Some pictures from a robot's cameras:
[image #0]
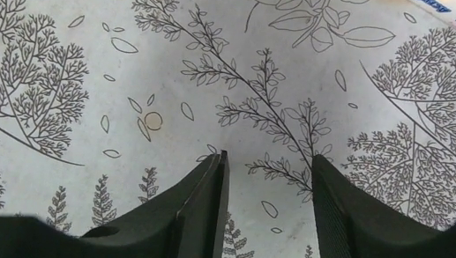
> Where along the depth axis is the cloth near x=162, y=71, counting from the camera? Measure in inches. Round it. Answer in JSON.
{"result_in": 6}
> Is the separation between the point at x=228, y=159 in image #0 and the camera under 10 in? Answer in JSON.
{"result": true}
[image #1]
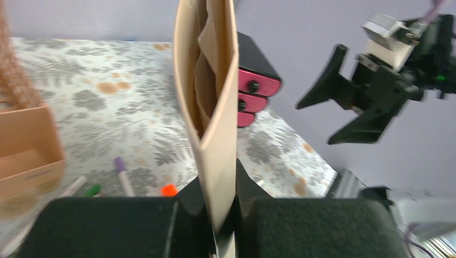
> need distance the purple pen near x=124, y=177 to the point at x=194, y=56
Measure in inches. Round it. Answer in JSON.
{"result_in": 15}
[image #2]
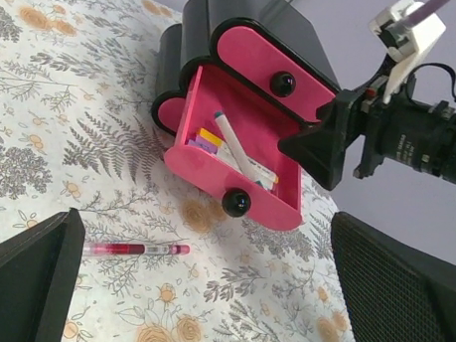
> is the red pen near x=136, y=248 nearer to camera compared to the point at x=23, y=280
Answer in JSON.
{"result": false}
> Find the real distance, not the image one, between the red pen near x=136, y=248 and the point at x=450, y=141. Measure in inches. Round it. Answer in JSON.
{"result_in": 11}
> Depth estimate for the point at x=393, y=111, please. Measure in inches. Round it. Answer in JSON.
{"result_in": 15}
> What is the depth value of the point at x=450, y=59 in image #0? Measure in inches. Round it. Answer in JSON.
{"result_in": 6}
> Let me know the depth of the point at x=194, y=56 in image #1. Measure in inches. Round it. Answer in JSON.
{"result_in": 3}
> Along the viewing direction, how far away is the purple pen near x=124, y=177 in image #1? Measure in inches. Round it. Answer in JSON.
{"result_in": 15}
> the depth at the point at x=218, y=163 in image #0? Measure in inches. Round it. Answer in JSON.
{"result_in": 5}
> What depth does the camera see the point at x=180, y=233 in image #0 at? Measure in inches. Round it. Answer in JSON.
{"result_in": 3}
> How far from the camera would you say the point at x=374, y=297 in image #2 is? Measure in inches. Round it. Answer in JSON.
{"result_in": 4}
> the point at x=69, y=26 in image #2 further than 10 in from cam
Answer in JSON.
{"result": true}
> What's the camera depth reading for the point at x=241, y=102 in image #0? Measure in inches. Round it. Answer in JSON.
{"result_in": 6}
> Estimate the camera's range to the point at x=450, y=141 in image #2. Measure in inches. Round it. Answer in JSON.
{"result_in": 14}
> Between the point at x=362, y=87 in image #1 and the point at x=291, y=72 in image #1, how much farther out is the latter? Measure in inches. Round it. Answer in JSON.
{"result_in": 19}
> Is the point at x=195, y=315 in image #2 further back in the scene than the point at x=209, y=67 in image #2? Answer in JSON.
{"result": false}
